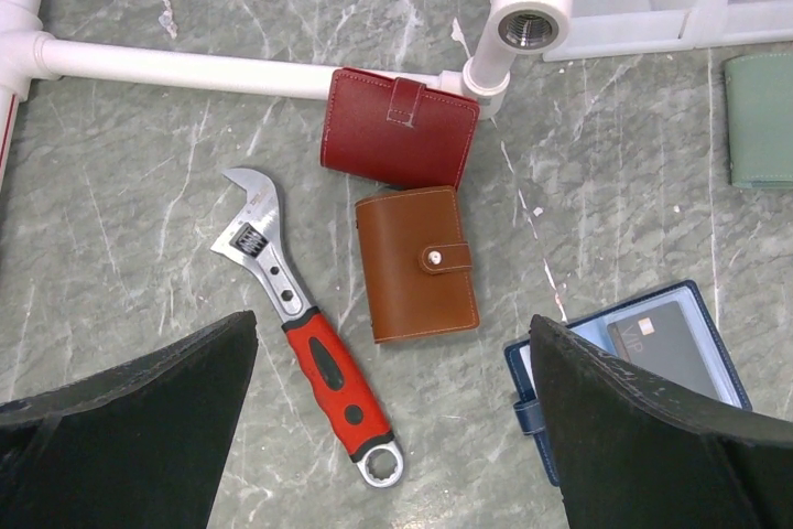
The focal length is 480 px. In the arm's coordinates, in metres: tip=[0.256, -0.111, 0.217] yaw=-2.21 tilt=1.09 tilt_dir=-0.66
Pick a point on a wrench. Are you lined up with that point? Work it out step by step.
Wrench: pixel (325, 369)
Where the gripper would land if lowered vertically: (390, 347)
Gap right in the image ≈ -0.045 m
Gap up in the image ≈ -0.017 m
Image right, in the arm's axes = (cos(yaw), sin(yaw)) = (cos(-2.21), sin(-2.21)) = (-0.597, -0.803)
Image up, in the arm's axes = (-sin(yaw), cos(yaw)) = (0.803, -0.597)
Move = gap right × image right + gap up × image up = -0.045 × (-0.597, -0.803) + (-0.017) × (0.803, -0.597) = (0.013, 0.046) m
New position = tip + move = (0.256, -0.111) + (0.013, 0.046) = (0.269, -0.065) m
Distance to move = √(0.013² + 0.046²) = 0.048 m
Lined up (within 0.02 m)? 0.048 ≥ 0.02, so no
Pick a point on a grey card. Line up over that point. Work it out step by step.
Grey card: pixel (666, 342)
Where the gripper would land if lowered vertically: (390, 347)
Gap right in the image ≈ 0.198 m
Gap up in the image ≈ 0.004 m
Image right, in the arm's axes = (cos(yaw), sin(yaw)) = (cos(-2.21), sin(-2.21)) = (-0.597, -0.803)
Image up, in the arm's axes = (-sin(yaw), cos(yaw)) = (0.803, -0.597)
Move = gap right × image right + gap up × image up = 0.198 × (-0.597, -0.803) + 0.004 × (0.803, -0.597) = (-0.115, -0.161) m
New position = tip + move = (0.256, -0.111) + (-0.115, -0.161) = (0.141, -0.272) m
Distance to move = √((-0.115)² + (-0.161)²) = 0.198 m
Lined up before the move (within 0.02 m)? 0.198 ≥ 0.02, so no
